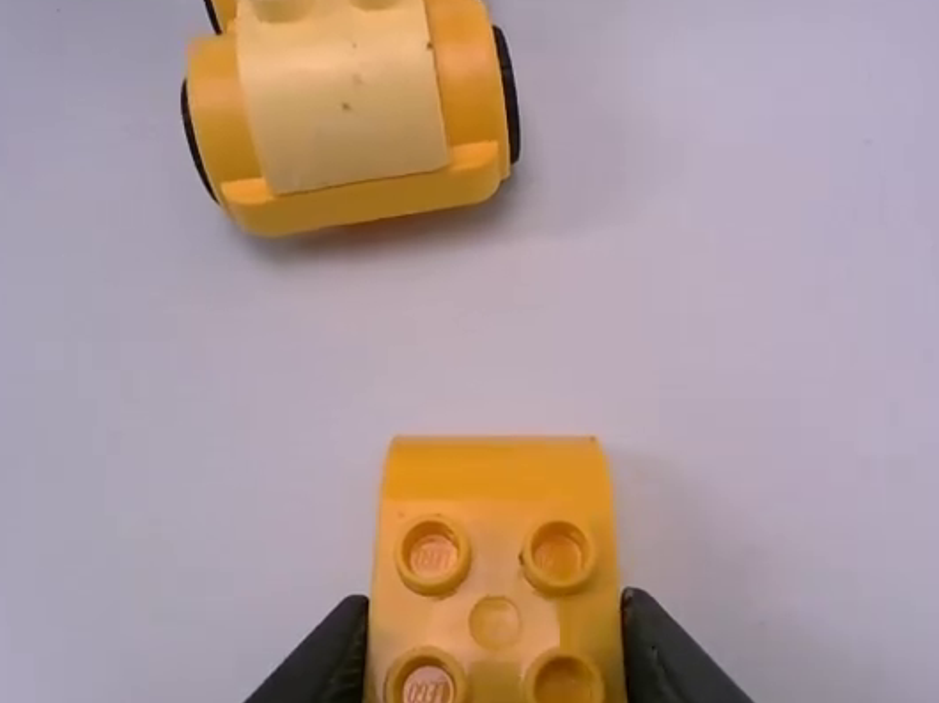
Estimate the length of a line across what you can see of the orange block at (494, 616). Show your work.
Real size ≈ 3.0 cm
Endpoints: (369, 616), (620, 616)
Size in pixels = 620 − 369 = 251 px
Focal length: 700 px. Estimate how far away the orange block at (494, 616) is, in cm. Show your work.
Distance from the camera = focal length × real size / size in pixels = 700 × 3.0 / 251 = 8.4 cm
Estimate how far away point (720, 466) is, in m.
0.116
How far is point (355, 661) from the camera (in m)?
0.079
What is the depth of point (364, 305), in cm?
13.4
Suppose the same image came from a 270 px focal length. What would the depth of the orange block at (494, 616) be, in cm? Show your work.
Distance from the camera = focal length × real size / size in pixels = 270 × 3.0 / 251 = 3.2 cm
